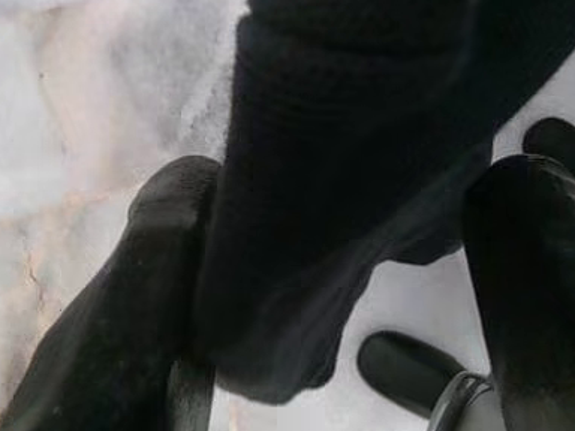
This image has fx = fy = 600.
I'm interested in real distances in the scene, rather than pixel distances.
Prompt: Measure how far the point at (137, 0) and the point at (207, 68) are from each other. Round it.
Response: Roughly 0.13m in a straight line.

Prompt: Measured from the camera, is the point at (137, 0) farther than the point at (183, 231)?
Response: Yes.

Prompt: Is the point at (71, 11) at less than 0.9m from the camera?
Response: Yes.

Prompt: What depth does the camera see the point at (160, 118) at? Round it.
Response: 0.72m.

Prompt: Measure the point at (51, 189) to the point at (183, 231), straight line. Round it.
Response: Just about 0.70m.

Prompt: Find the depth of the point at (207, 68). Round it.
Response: Looks like 0.72m.

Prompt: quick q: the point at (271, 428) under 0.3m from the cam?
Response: No.

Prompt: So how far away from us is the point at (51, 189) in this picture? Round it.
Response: Maybe 0.72m.

